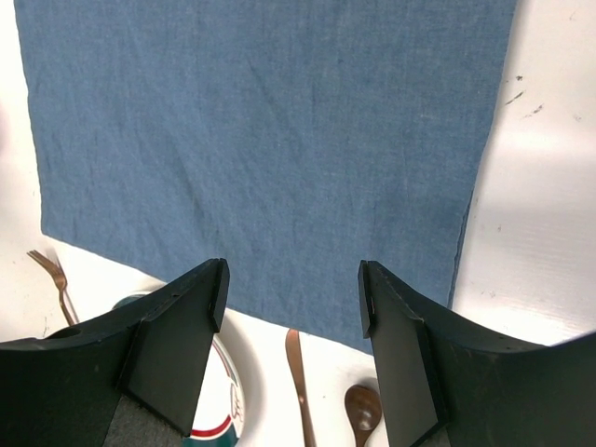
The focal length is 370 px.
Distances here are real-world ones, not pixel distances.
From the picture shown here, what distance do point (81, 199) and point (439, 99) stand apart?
1.258 feet

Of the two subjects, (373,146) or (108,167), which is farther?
(108,167)

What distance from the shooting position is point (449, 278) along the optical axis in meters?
0.25

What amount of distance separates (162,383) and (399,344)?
2.35 inches

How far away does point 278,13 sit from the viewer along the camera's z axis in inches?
10.33

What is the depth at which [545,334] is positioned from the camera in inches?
9.44

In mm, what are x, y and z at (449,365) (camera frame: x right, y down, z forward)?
(24, 25, 62)

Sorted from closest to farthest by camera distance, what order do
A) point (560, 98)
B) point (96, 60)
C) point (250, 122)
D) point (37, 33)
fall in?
point (560, 98) → point (250, 122) → point (96, 60) → point (37, 33)

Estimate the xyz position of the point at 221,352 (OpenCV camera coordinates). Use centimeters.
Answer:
(-8.5, 13.2, 36.5)

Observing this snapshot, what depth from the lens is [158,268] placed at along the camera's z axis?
1.220 feet

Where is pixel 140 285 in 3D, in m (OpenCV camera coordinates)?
(-0.185, 0.072, 0.404)

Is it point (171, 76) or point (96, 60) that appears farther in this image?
point (96, 60)

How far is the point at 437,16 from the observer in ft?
0.73

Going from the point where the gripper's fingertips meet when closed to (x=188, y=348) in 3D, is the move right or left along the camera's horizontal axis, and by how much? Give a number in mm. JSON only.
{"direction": "left", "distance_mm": 29}

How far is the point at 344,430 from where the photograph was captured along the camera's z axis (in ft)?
1.08

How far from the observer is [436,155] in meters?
0.24

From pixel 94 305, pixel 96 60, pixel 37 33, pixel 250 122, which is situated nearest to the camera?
pixel 250 122

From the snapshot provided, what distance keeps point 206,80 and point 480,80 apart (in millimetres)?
207

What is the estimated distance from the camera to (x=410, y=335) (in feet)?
0.27

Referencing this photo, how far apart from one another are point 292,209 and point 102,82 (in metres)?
0.23

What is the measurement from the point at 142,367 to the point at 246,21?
267 mm

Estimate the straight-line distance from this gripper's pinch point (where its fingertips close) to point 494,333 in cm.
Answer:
8.6

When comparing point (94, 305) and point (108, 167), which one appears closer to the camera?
point (108, 167)

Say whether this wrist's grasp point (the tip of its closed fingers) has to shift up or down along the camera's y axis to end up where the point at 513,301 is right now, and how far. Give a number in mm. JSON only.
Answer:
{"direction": "down", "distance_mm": 35}

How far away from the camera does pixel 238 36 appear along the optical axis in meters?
0.28

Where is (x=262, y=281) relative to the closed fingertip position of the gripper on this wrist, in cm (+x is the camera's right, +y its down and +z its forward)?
(-3.3, 3.4, 17.0)

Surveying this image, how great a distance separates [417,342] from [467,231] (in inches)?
7.54
